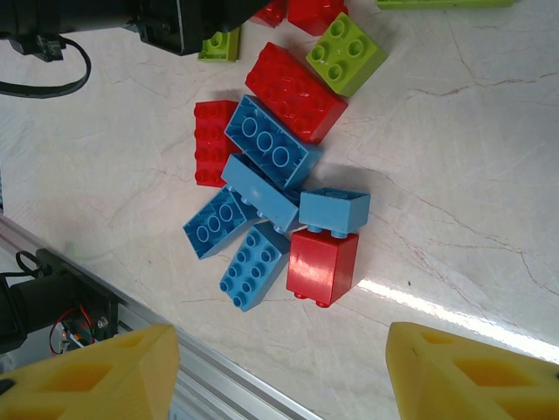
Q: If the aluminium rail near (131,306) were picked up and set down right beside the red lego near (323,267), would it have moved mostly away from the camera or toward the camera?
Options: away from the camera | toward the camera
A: toward the camera
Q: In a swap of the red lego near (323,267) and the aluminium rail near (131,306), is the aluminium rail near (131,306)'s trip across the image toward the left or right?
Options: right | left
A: right
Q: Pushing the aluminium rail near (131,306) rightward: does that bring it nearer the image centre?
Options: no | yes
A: yes
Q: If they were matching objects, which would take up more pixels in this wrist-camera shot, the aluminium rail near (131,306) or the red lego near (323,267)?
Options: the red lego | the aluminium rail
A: the red lego
